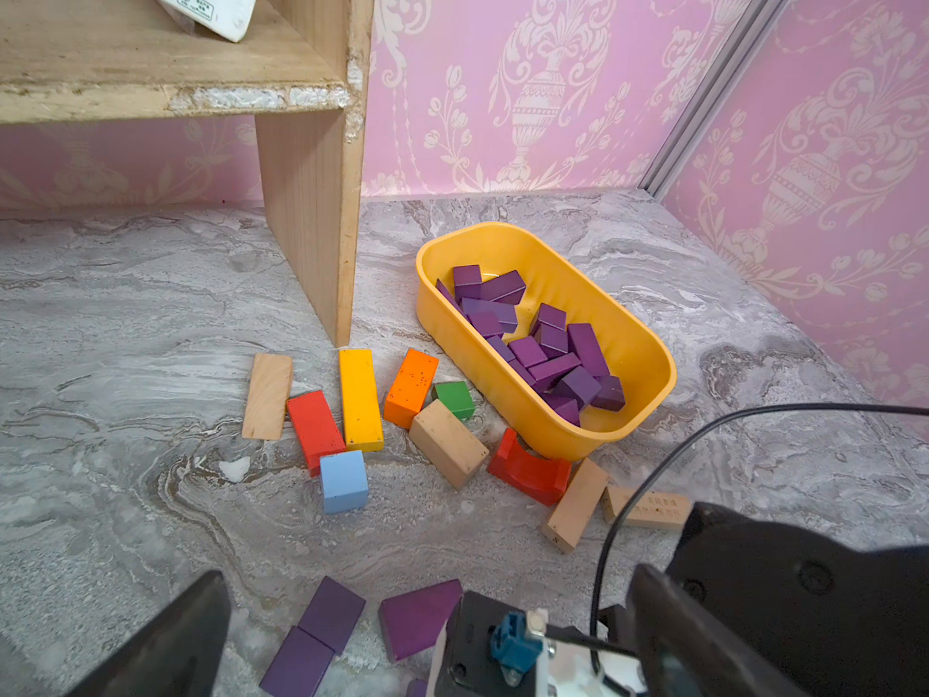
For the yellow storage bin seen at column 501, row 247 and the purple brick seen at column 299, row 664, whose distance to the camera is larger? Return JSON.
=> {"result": "yellow storage bin"}
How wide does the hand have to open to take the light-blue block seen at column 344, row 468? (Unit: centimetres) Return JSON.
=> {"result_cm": 3.0}
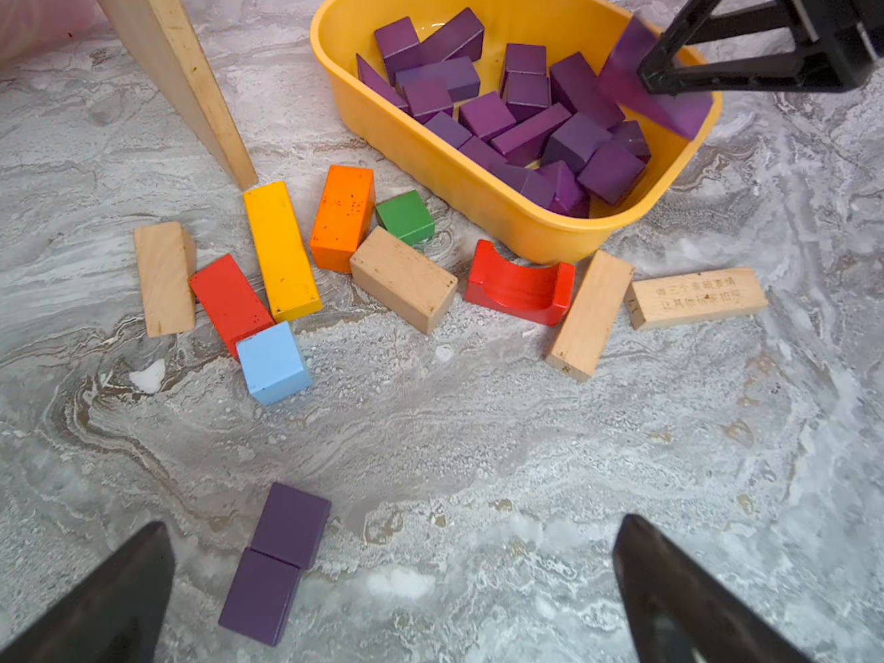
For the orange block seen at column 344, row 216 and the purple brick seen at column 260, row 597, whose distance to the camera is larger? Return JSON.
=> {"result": "orange block"}
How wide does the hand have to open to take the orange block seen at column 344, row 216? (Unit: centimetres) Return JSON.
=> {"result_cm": 3.3}
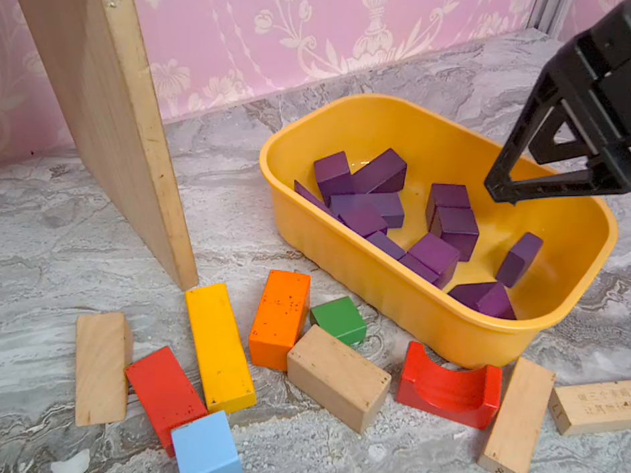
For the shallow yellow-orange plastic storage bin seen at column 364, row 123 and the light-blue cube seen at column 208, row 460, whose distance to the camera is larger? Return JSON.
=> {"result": "shallow yellow-orange plastic storage bin"}
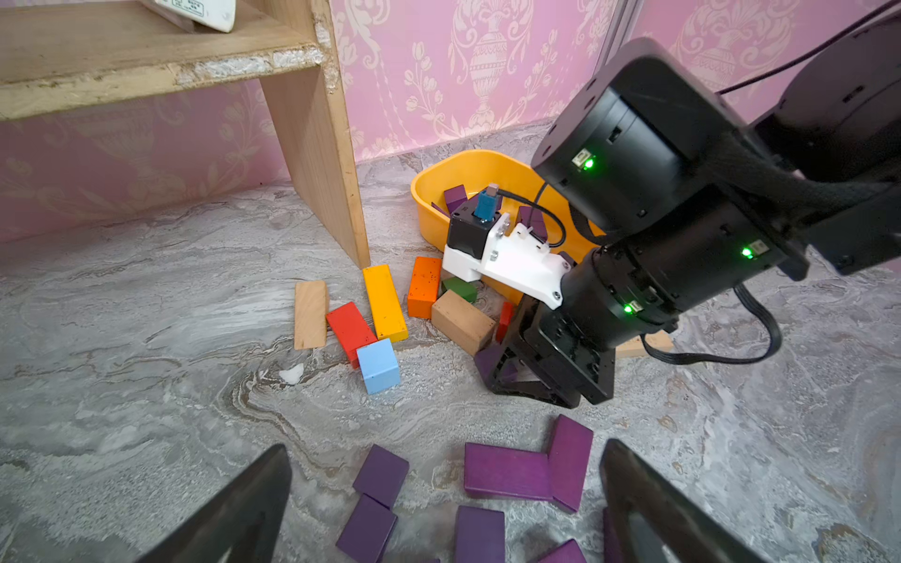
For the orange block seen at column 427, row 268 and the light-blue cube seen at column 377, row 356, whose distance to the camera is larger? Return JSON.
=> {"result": "orange block"}
